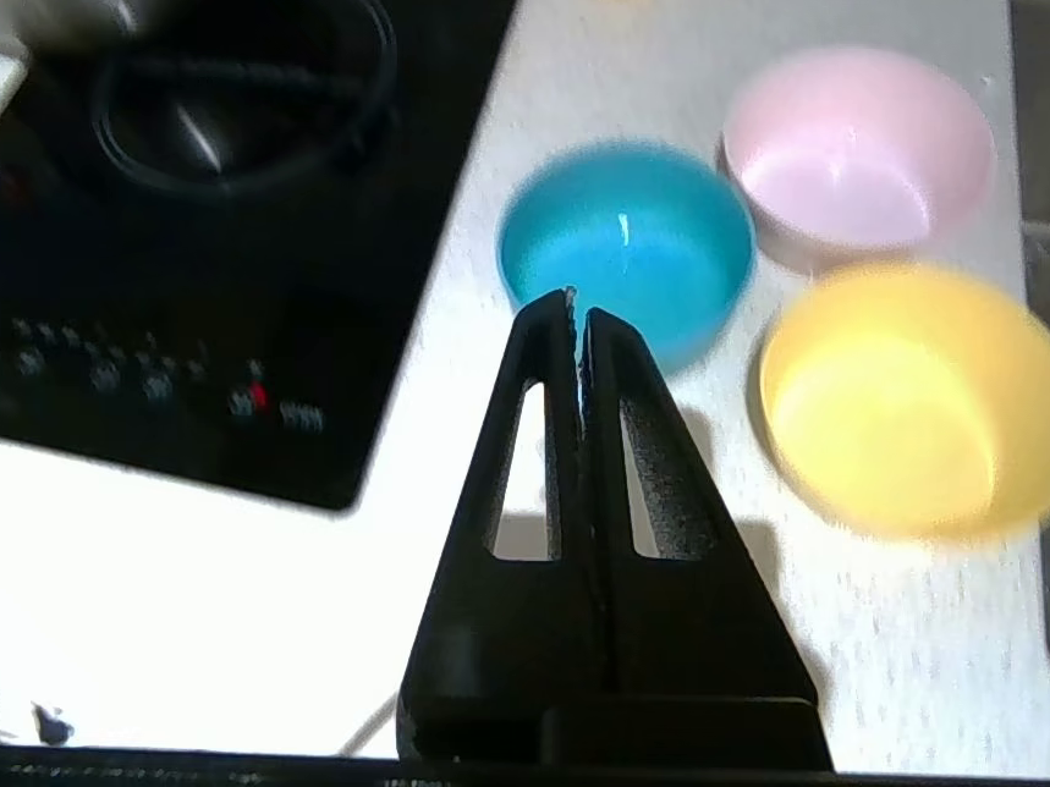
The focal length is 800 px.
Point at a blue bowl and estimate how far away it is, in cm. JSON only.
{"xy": [628, 223], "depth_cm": 40.3}
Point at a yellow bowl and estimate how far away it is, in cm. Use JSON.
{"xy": [916, 381], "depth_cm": 36.3}
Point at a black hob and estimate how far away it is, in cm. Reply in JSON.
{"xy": [199, 202], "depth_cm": 44.7}
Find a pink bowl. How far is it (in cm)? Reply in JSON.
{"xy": [857, 131], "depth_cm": 42.5}
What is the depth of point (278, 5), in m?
0.512
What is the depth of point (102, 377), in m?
0.402
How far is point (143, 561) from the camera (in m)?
0.363
